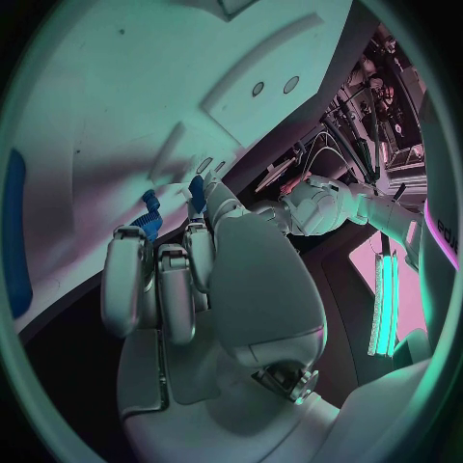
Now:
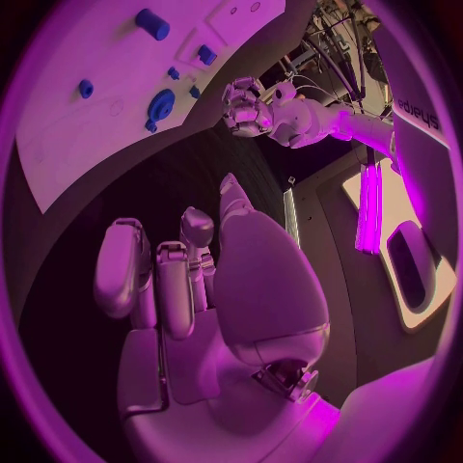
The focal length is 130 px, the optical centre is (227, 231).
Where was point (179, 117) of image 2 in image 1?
[176, 222]
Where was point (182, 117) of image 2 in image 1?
[180, 221]
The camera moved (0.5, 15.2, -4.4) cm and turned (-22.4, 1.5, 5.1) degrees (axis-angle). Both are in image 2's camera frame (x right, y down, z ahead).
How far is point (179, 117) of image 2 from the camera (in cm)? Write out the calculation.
Match in image 1: (176, 222)
Lens distortion: too large to triangulate
Depth: about 30.7 cm
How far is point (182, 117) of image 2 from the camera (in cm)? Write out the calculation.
Match in image 1: (180, 221)
Lens distortion: too large to triangulate
Depth: about 32.0 cm
